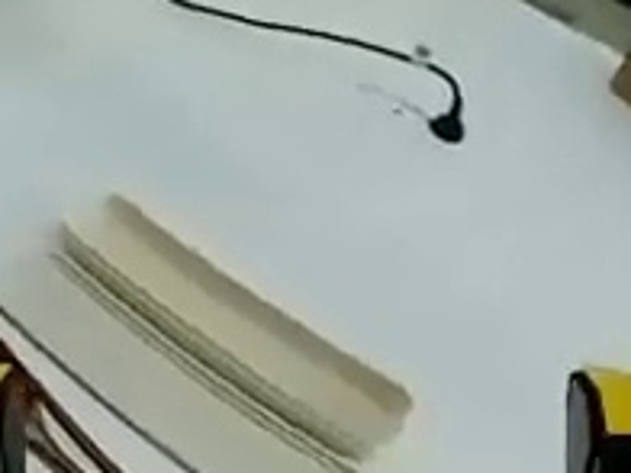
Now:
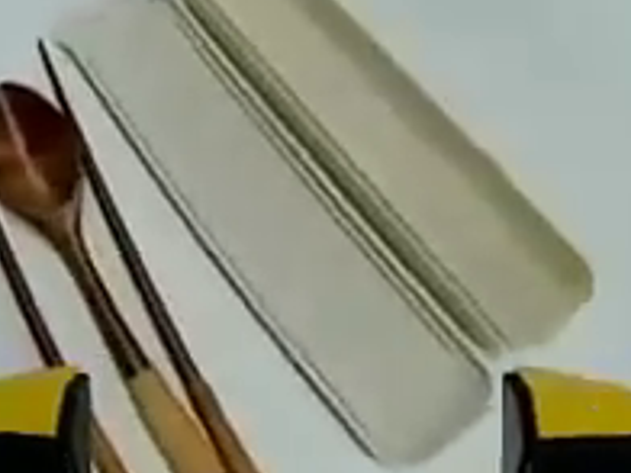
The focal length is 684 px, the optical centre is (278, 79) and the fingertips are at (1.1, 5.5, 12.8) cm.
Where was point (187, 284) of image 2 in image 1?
[132, 456]
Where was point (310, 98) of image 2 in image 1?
[179, 309]
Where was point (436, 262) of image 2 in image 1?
[298, 405]
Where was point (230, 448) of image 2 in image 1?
out of view
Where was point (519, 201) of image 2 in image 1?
[344, 356]
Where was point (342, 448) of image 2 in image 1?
out of view
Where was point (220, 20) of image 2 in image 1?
[104, 268]
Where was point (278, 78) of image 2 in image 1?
[156, 304]
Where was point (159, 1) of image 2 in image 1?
[52, 259]
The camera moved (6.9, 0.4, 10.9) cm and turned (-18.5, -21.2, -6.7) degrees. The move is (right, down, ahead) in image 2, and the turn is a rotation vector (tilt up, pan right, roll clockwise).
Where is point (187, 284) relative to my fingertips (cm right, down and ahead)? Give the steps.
In image 1: (132, 456)
Lens distortion: too large to triangulate
Depth by eye: about 25.1 cm
Right of the camera: about -3.5 cm
Down from the camera: about 7.9 cm
From the fingertips = (right, down, depth) - fingertips = (-3.5, 7.9, 25.1) - (1.1, 5.5, 12.8) = (-4.6, 2.4, 12.3) cm
Is that point where the fingertips would close? no
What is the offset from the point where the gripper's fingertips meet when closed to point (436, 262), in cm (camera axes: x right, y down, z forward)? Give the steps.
In image 1: (298, 405)
Lens distortion: too large to triangulate
Depth by eye: about 25.7 cm
Right of the camera: about 6.2 cm
Down from the camera: about 7.2 cm
From the fingertips = (right, down, depth) - fingertips = (6.2, 7.2, 25.7) - (1.1, 5.5, 12.8) = (5.1, 1.7, 12.9) cm
Is that point where the fingertips would close? no
